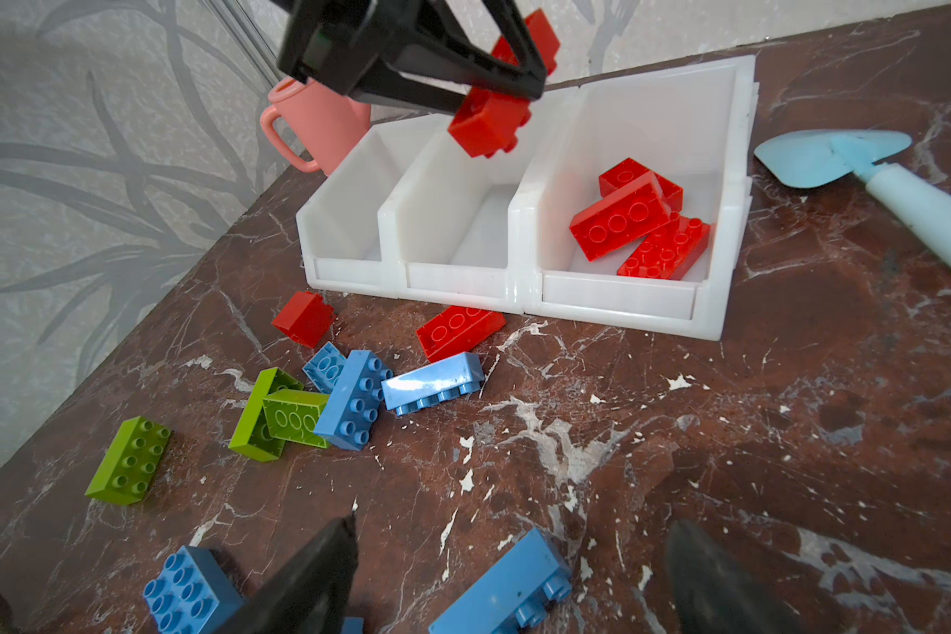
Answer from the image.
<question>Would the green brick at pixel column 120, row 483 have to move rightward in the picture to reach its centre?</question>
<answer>yes</answer>
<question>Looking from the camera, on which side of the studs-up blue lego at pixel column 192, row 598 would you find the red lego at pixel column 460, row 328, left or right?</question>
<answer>right</answer>
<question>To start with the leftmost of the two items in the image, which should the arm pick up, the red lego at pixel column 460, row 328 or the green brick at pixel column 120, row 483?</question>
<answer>the green brick</answer>
